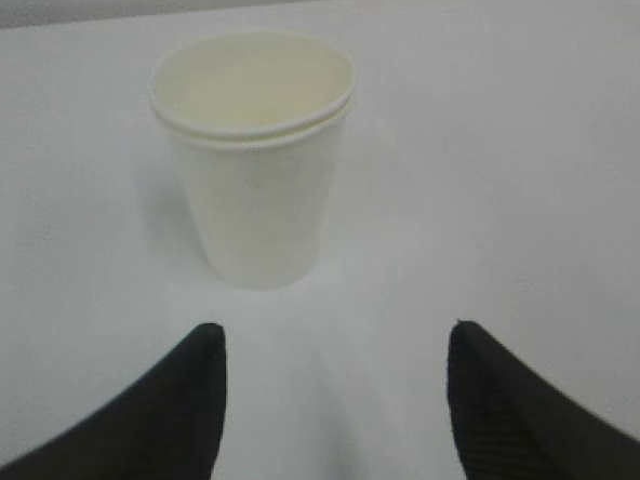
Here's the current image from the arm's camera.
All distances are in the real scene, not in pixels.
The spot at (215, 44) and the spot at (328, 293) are 108 millimeters apart.
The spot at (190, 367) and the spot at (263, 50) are 140 millimeters apart.
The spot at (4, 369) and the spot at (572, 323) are 219 millimeters apart.
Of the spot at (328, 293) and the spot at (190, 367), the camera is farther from the spot at (328, 293).
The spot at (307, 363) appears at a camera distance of 204 millimeters.
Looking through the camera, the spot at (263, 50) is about 200 millimeters away.
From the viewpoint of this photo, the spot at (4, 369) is 196 millimeters away.
